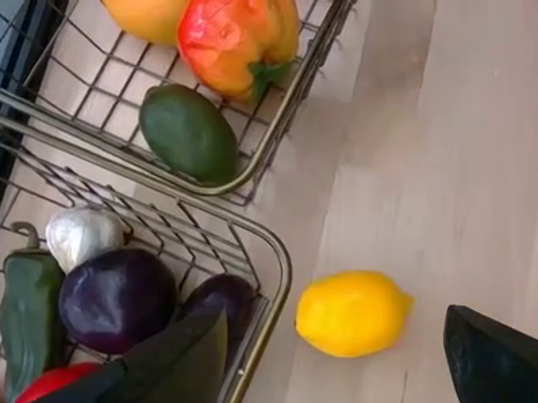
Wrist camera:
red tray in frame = No
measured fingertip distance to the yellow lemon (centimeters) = 14.2
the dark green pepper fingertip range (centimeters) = 24.3
